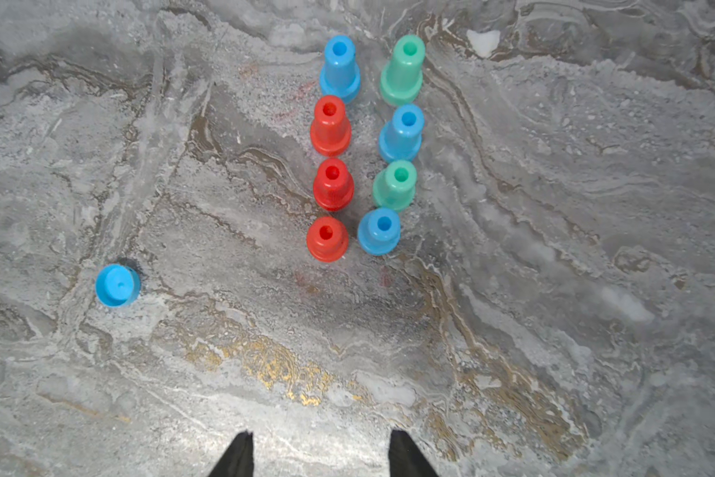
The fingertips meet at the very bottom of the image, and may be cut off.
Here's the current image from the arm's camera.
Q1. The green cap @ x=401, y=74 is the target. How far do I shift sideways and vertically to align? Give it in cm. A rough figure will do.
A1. right by 4, up by 10

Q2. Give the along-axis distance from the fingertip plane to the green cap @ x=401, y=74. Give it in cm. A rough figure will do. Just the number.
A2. 15

